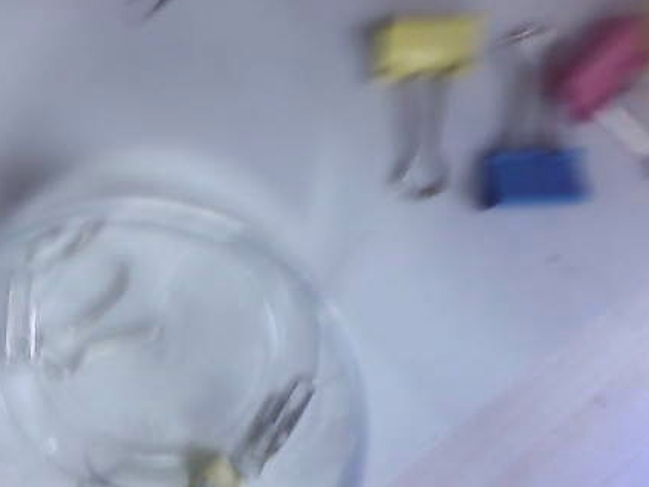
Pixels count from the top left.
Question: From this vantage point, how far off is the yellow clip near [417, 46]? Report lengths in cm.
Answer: It's 18.5 centimeters away.

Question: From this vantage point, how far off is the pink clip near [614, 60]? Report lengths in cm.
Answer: It's 18.6 centimeters away.

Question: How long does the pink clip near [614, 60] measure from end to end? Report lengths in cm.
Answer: Probably 2.9 centimeters.

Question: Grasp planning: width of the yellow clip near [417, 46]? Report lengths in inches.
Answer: About 0.6 inches, judging by the image.

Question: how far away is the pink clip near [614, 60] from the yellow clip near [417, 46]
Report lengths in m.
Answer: Around 0.053 meters, point to point.

